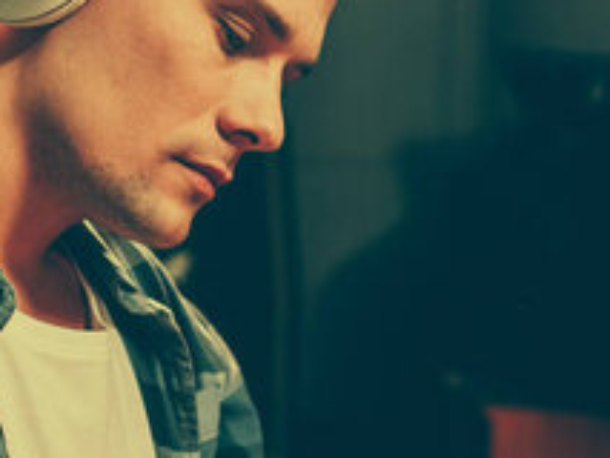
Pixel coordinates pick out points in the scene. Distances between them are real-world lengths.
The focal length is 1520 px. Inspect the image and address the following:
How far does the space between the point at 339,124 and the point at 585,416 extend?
4.19 feet

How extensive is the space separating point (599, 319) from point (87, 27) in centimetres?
290

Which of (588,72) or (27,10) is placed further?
(588,72)

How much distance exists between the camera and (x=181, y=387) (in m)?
1.04

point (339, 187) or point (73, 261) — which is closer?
point (73, 261)

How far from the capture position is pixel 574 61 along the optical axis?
3.80m

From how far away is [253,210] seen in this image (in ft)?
11.9

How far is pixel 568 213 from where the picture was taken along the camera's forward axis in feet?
12.2

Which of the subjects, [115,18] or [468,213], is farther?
[468,213]

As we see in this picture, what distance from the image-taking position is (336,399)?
4.63 meters

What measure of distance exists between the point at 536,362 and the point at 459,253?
39 centimetres

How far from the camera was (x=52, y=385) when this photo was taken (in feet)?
3.16

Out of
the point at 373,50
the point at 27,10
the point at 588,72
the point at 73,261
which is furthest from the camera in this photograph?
the point at 373,50

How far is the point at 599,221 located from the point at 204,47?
2836 mm

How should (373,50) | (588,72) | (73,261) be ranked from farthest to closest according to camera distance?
1. (373,50)
2. (588,72)
3. (73,261)

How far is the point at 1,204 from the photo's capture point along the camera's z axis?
0.95 m

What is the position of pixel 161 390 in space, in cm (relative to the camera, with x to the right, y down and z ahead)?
(-10, 11, 103)

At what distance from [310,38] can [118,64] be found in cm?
13

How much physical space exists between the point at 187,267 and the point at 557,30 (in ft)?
5.04

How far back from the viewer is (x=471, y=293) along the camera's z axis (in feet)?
13.0

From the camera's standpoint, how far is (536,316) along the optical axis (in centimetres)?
380

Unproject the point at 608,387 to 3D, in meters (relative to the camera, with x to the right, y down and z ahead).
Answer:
(0.74, 0.39, 3.70)

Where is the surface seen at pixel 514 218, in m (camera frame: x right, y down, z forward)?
(0.53, -0.02, 3.87)
